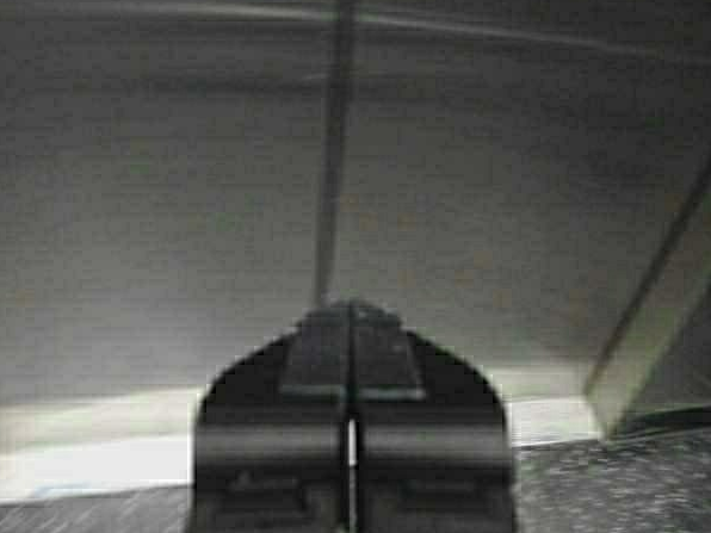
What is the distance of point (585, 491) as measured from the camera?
4.299 ft

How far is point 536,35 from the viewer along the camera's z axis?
86.1 cm

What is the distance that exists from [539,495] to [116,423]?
69.6 cm

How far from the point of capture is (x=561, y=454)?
1.36m

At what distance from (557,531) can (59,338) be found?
0.82 meters

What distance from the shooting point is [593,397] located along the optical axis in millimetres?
1410

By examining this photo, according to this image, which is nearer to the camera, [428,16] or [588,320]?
[428,16]

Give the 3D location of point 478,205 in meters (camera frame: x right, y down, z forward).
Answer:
(0.161, -0.079, 1.038)

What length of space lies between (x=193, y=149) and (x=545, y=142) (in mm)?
423

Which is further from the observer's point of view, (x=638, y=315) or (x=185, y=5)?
(x=638, y=315)

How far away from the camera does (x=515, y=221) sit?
42.10 inches

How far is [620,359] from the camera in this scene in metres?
1.32

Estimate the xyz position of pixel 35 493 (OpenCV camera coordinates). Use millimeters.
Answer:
(-484, 343, 1191)

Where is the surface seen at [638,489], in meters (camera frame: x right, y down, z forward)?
(0.478, 0.377, 1.323)

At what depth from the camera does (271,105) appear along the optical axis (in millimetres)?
876

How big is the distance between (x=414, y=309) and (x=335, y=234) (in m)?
0.20

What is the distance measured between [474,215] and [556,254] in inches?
6.45

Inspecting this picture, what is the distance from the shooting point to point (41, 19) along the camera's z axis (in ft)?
2.49

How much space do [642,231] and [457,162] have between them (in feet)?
1.08

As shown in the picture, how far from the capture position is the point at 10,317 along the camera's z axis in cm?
104.0
